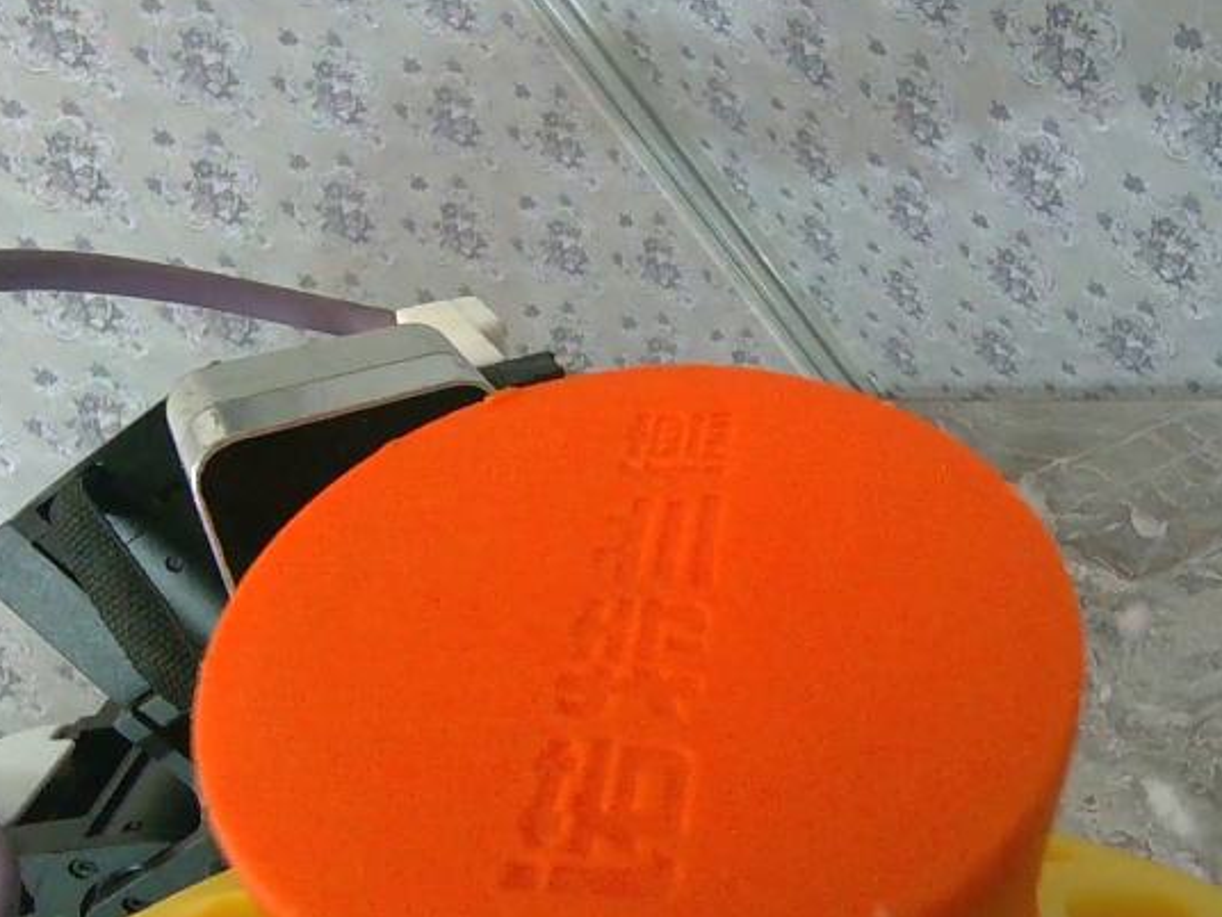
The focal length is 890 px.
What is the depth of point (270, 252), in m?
0.657
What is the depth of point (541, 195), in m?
0.737
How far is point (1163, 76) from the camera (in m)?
0.429
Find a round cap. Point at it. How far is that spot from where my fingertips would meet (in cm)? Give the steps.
Where the fingertips would meet: pixel (690, 858), depth ≈ 9.3 cm
Round cap: pixel (639, 715), depth ≈ 5.0 cm
Ahead = object depth − fingertip depth = 5.0 − 9.3 = -4.3 cm
Right of the fingertips ≈ -0.3 cm
Down from the fingertips ≈ -2.4 cm
Total distance = √(ahead² + right² + down²) = √((-4.3)² + (-0.3)² + (-2.4)²) = 4.9 cm
